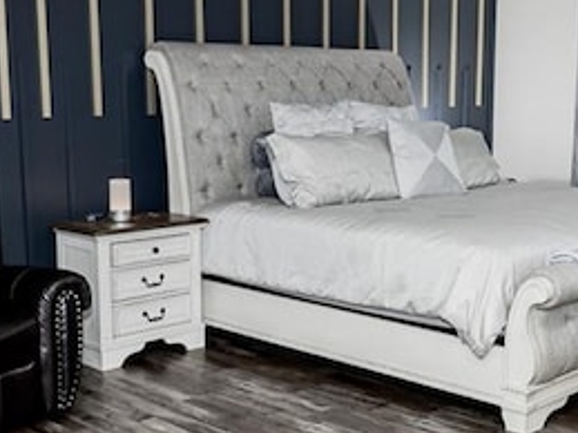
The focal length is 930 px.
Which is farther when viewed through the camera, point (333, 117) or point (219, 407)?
point (333, 117)

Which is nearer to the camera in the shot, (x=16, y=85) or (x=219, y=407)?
(x=219, y=407)

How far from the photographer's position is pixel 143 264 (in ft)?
14.9

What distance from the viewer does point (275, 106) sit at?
5.14 metres

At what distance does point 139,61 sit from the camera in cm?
512

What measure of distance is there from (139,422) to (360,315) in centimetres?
107

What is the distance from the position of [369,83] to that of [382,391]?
245 centimetres

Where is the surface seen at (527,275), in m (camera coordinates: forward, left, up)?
(3.61, -0.95, -0.24)

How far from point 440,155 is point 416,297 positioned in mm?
1519

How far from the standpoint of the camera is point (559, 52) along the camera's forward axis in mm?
6828

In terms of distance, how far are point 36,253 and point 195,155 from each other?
37.5 inches

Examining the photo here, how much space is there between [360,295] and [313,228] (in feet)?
1.44

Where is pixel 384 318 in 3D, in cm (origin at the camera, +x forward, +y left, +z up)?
(405, -43, -45)

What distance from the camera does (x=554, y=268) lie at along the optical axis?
3.52 meters

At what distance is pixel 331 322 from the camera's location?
428 centimetres

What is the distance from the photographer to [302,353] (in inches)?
186

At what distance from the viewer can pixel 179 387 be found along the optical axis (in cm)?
418

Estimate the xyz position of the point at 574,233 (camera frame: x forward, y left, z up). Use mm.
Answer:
(3942, -1244, -73)

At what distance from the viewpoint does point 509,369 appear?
11.6 feet

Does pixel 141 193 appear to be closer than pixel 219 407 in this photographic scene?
No

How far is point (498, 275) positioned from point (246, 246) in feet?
5.00
